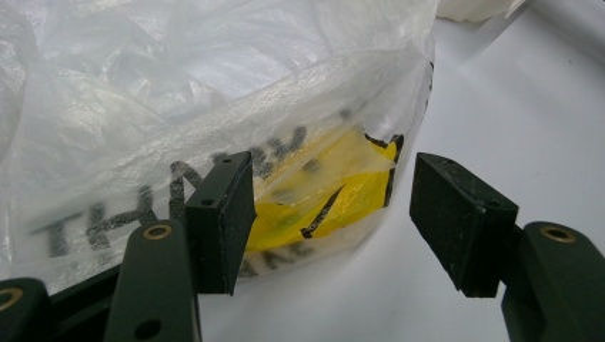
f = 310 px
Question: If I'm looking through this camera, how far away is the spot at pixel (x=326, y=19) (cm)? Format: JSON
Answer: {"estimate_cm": 24.6}

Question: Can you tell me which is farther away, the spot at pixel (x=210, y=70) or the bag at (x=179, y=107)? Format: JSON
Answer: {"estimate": "spot at pixel (x=210, y=70)"}

